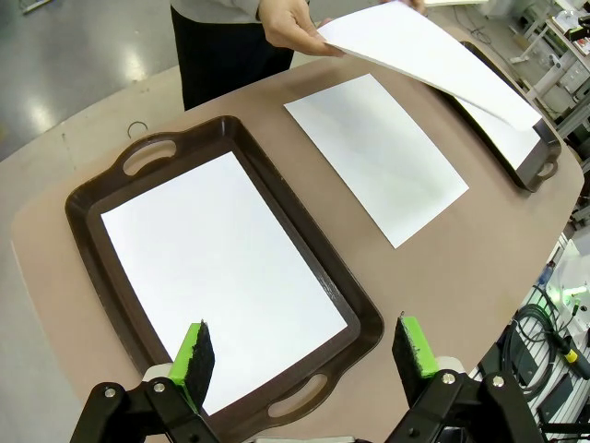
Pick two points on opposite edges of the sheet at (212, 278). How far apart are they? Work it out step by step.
Physical size ≈ 21.1 cm
Endpoints: (150, 320), (285, 232)
Size in the image = √((285 - 150)² + (320 - 232)²) = 161 px
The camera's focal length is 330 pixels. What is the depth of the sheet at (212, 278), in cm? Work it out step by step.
Depth = focal length × physical size / size in the image = 330 × 21.1 / 161 = 43.2 cm
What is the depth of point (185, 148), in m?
0.47
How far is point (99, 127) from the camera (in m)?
1.34
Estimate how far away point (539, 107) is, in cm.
203.1
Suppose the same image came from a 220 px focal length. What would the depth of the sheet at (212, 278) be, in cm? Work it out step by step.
Depth = focal length × physical size / size in the image = 220 × 21.1 / 161 = 28.8 cm
